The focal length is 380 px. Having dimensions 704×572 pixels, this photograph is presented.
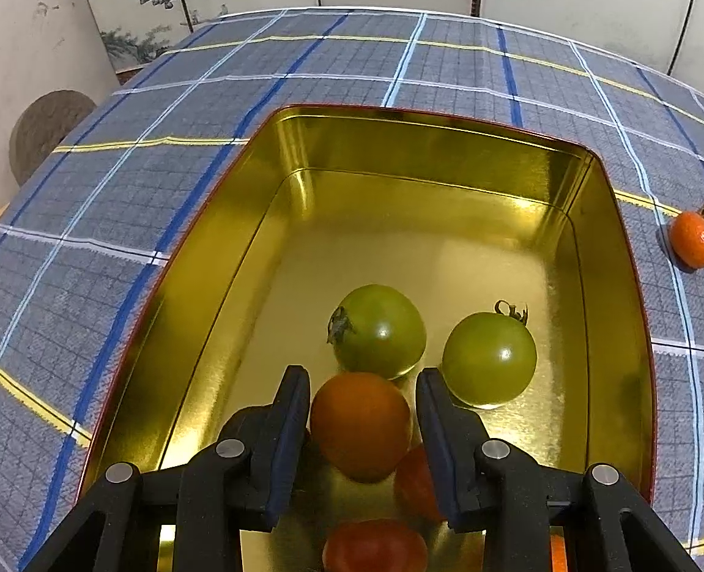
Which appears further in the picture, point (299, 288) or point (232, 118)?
point (232, 118)

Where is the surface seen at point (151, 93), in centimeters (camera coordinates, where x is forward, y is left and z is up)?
(32.6, 21.7, 20.5)

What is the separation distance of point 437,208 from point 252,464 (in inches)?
6.45

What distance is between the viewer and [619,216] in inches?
5.09

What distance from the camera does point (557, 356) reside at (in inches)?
5.90

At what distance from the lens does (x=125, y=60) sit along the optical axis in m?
1.15

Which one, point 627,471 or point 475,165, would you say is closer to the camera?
point 627,471

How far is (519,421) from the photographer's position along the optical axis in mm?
137

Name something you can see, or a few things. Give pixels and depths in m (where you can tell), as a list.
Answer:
- orange fruit (361,425): 0.108 m
- gold tin (292,171): 0.213 m
- tangerine (694,238)

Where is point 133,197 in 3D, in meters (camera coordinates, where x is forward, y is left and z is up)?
(0.229, 0.155, 0.062)

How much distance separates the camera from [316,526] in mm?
120

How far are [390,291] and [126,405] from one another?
10.6 centimetres

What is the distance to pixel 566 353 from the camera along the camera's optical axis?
5.91 inches

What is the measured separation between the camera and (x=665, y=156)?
0.23 meters

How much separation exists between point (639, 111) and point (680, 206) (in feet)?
0.48

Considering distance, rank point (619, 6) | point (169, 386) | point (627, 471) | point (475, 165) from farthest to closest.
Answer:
point (619, 6)
point (475, 165)
point (169, 386)
point (627, 471)

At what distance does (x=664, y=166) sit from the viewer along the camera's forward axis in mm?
221

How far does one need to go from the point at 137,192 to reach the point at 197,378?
15.7 cm
